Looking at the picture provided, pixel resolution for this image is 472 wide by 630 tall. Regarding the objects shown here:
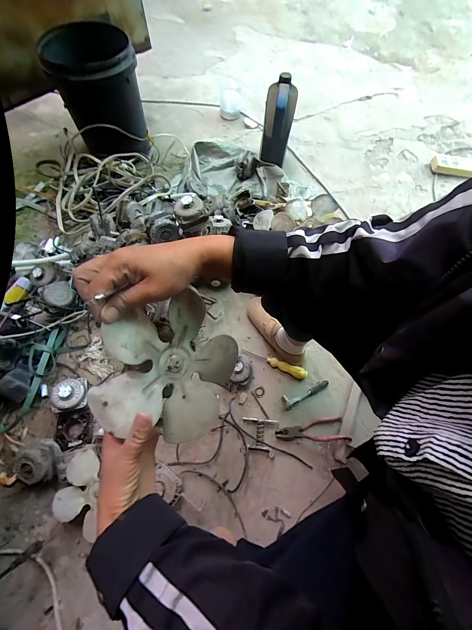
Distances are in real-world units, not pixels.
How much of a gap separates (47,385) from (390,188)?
1.399 metres

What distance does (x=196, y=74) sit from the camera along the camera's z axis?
1.426m

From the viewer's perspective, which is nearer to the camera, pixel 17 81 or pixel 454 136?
pixel 17 81

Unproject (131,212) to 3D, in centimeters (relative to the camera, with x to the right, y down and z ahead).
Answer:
(-33.2, -32.6, 84.0)

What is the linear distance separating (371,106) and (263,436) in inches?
62.35

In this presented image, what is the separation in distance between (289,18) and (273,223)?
1745mm

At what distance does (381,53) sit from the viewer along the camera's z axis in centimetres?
147.8

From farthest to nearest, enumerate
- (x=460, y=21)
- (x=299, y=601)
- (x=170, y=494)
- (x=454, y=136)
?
(x=460, y=21) > (x=454, y=136) > (x=170, y=494) > (x=299, y=601)

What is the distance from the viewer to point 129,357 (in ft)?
0.907

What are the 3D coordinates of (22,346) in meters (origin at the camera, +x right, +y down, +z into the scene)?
(-0.594, 0.086, 0.737)

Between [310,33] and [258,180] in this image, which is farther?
[310,33]

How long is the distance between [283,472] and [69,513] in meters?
0.492

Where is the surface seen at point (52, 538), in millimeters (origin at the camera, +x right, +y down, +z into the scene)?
(-424, 516, 613)

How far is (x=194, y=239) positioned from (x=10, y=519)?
81.3 centimetres

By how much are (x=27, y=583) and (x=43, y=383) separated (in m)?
0.438

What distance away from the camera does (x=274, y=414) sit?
74.6 cm

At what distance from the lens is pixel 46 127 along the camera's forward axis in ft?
3.785

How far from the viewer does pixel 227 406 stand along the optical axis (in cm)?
75.6

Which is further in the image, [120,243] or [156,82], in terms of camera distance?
[156,82]

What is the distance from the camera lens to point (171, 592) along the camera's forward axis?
22.0 centimetres

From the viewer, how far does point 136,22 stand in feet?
3.564

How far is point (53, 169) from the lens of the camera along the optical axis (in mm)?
1128

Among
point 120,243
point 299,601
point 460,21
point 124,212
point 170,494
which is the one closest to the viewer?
point 299,601
